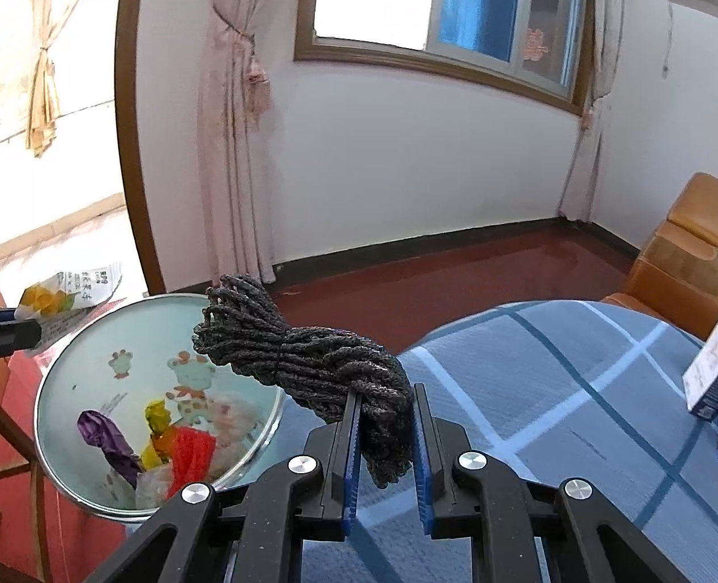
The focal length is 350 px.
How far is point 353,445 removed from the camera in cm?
8.6

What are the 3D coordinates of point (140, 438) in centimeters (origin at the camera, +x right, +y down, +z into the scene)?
(-25.3, 16.3, 31.6)

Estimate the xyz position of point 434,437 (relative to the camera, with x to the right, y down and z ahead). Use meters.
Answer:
(0.020, 0.039, 0.086)

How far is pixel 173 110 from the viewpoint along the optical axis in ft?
2.701

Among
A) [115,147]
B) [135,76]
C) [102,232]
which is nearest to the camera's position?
[135,76]

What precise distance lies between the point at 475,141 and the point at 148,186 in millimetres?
1373

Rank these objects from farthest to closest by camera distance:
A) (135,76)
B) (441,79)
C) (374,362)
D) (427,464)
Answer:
(441,79) → (135,76) → (374,362) → (427,464)

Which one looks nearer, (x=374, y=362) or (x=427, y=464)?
(x=427, y=464)

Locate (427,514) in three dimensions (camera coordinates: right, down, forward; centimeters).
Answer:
(1.4, 4.9, 6.4)

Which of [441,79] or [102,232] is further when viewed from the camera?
[102,232]

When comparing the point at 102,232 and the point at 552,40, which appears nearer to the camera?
the point at 552,40

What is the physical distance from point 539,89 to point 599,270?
3.780 feet

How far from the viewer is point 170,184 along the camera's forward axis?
94.5 cm

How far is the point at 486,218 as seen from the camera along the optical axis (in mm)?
1801

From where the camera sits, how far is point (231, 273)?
109.0 cm

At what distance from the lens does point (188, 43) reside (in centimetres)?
72.6

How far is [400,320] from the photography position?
4.255 ft

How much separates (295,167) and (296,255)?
1.170 ft

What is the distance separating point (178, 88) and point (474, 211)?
148.0 centimetres

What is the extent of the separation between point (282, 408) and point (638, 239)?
8.445 ft

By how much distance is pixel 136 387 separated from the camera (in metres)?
0.314

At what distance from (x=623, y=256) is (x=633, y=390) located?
240.1 cm

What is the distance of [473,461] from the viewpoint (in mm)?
73
